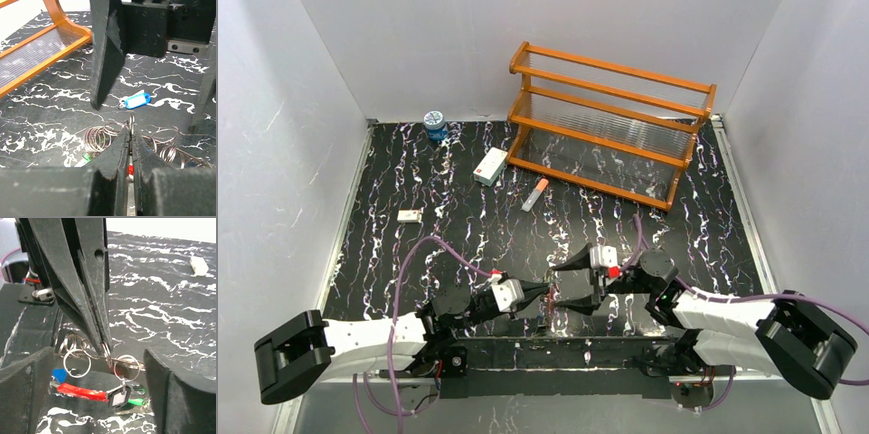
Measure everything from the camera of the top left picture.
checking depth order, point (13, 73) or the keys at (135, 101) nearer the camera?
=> keys at (135, 101)
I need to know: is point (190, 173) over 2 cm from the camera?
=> yes
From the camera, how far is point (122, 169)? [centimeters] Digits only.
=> 7.7
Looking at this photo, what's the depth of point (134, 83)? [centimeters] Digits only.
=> 39.1
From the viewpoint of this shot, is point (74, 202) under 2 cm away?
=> no
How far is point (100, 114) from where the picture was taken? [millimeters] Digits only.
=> 360
